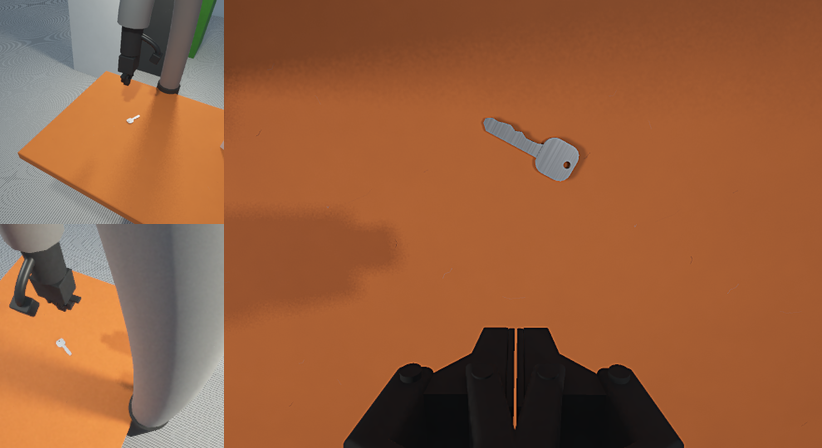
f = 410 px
How far back from the lens is the key at 544,153 (mm)? No need to be exact.
Answer: 216
I need to know: is point 237,330 over 100 millimeters from the camera? Answer yes or no.
Answer: Yes
Which has more distance from the camera: point 671,302 or point 599,24?
Answer: point 671,302
Could you estimate how far point 342,138 is from the camera (mm)? No need to be exact.
Answer: 213
camera to point 762,428 distance pls
(Unit: mm) No need to be exact.
Answer: 280
Estimate the distance that separates the key at 544,153 and point 237,330. (Unit: mm) No need to be exact.
Answer: 212
Find the distance between point 393,366 and the camera. (Unit: mm) No need to be exact.
Answer: 256
Is the gap between the camera and point 567,182 smaller than 90 millimeters? Answer yes or no.
Answer: No
